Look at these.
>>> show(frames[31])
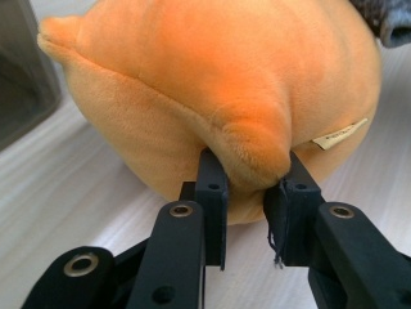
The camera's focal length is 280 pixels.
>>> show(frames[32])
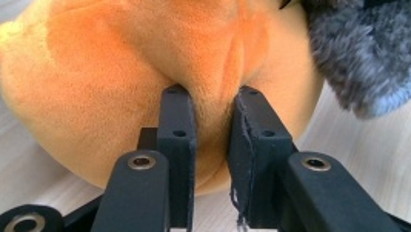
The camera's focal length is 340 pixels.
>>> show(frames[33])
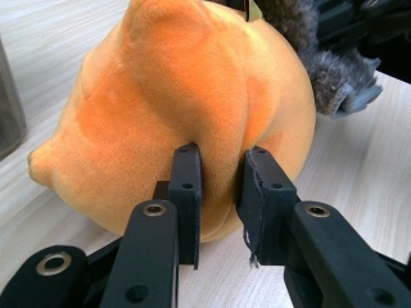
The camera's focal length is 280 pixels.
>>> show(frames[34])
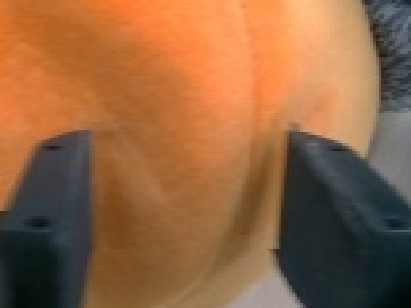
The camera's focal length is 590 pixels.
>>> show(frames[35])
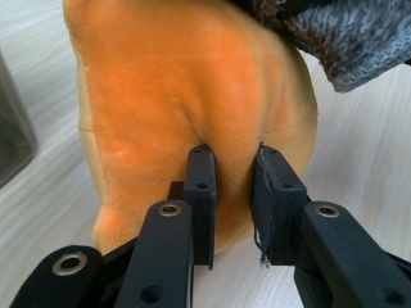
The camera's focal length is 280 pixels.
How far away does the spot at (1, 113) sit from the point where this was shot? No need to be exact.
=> 16 centimeters
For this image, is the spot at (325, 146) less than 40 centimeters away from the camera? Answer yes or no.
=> Yes
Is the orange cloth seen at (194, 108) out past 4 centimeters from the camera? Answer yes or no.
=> Yes
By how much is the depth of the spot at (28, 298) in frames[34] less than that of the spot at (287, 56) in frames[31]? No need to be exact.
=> 3 centimeters
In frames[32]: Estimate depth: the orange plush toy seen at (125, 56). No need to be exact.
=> 10 centimeters
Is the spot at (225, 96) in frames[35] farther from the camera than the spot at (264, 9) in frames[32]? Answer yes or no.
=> No
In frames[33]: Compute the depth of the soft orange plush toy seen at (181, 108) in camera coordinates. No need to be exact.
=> 10 centimeters
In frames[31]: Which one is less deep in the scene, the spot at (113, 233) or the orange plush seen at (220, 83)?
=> The orange plush seen at (220, 83)
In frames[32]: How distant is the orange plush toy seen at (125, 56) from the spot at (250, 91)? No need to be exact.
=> 4 centimeters
